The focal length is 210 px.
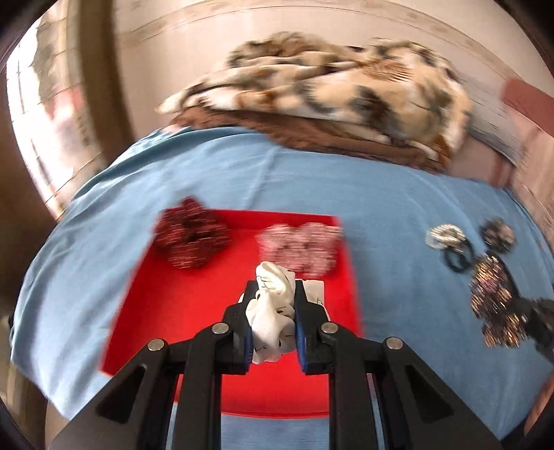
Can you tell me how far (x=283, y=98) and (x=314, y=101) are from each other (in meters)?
0.077

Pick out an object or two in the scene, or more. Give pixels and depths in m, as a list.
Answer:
- white cherry-print scrunchie (272, 312): 0.084 m
- red tray (194, 318): 0.199 m
- folded floral blanket (329, 87): 0.416 m
- dark red dotted scrunchie (190, 237): 0.243 m

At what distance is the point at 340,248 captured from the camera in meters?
0.245

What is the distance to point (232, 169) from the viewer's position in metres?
0.432

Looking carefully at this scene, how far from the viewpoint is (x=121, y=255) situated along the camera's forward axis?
259 millimetres

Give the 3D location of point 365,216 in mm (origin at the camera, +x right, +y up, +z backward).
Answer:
(149, 26, -330)

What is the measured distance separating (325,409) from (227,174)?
16.41 inches

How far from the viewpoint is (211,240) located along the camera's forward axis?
253 mm

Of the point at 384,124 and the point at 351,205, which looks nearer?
the point at 351,205

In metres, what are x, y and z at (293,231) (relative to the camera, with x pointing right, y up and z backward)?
(0.022, 0.001, -0.250)

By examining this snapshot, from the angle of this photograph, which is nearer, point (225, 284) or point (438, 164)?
point (225, 284)

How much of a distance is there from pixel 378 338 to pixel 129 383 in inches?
8.93

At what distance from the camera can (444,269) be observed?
24.8cm

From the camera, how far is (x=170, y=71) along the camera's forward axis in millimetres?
677

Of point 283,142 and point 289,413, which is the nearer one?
point 289,413

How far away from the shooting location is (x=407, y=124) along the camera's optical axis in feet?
1.318

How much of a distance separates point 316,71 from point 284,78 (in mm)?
89

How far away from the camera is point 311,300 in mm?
100
